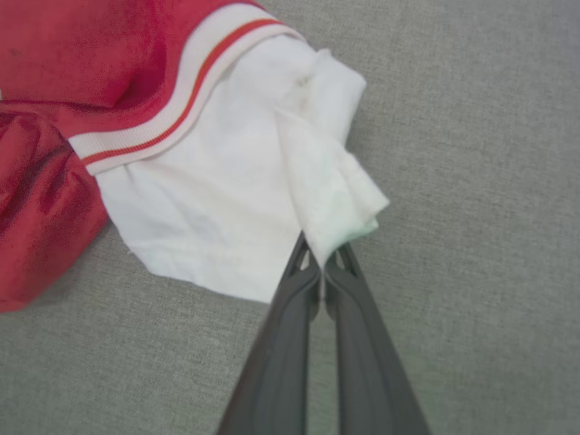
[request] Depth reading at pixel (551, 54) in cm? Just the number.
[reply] 17
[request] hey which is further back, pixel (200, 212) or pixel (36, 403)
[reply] pixel (36, 403)
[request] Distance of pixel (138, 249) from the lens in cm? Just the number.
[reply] 14
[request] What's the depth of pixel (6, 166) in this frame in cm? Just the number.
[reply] 13
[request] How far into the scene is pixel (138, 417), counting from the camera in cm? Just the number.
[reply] 15
